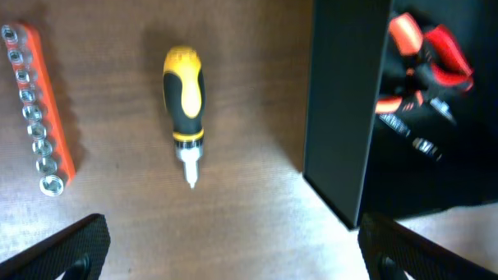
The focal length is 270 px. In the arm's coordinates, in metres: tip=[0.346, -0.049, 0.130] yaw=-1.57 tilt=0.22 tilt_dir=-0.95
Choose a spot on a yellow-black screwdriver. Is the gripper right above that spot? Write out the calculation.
Yellow-black screwdriver: pixel (184, 92)
Going straight down, the gripper lands at: (204, 119)
Offset right in the picture ~ -0.015 m
Offset up in the picture ~ 0.029 m
Picture right, in the arm's axes = (cos(yaw), sin(yaw)) = (cos(-1.57), sin(-1.57)) = (0.001, -1.000)
Picture up, in the arm's axes = (-sin(yaw), cos(yaw)) = (1.000, 0.001)
Move = offset right * picture right + offset up * picture up = -0.015 * (0.001, -1.000) + 0.029 * (1.000, 0.001) = (0.029, 0.015) m
New position = tip + move = (0.346, -0.049) + (0.029, 0.015) = (0.375, -0.034) m
Length of the move = sqrt(0.029**2 + 0.015**2) = 0.033 m
Lined up (within 0.02 m)? 0.033 >= 0.02, so no
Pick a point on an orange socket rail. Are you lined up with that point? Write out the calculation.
Orange socket rail: pixel (20, 34)
Going straight down, the gripper lands at: (204, 119)
Offset right in the picture ~ -0.117 m
Offset up in the picture ~ 0.065 m
Picture right, in the arm's axes = (cos(yaw), sin(yaw)) = (cos(-1.57), sin(-1.57)) = (0.001, -1.000)
Picture up, in the arm's axes = (-sin(yaw), cos(yaw)) = (1.000, 0.001)
Move = offset right * picture right + offset up * picture up = -0.117 * (0.001, -1.000) + 0.065 * (1.000, 0.001) = (0.065, 0.117) m
New position = tip + move = (0.346, -0.049) + (0.065, 0.117) = (0.411, 0.068) m
Length of the move = sqrt(0.065**2 + 0.117**2) = 0.134 m
Lined up (within 0.02 m)? 0.134 >= 0.02, so no
